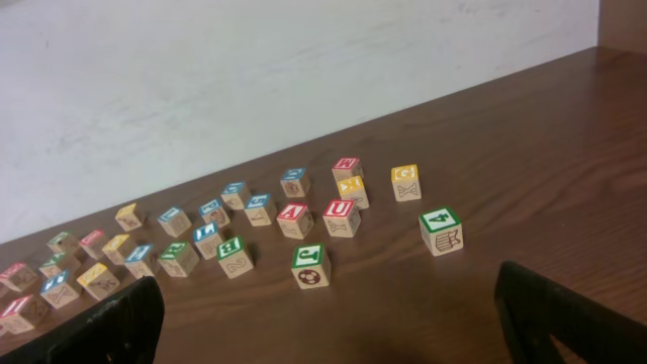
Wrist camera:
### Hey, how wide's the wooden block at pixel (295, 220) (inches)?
1.6 in.

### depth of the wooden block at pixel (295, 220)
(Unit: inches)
14.8 in.

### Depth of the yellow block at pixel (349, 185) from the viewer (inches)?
15.8 in.

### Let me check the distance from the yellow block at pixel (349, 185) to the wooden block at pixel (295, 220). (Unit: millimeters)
79 mm.

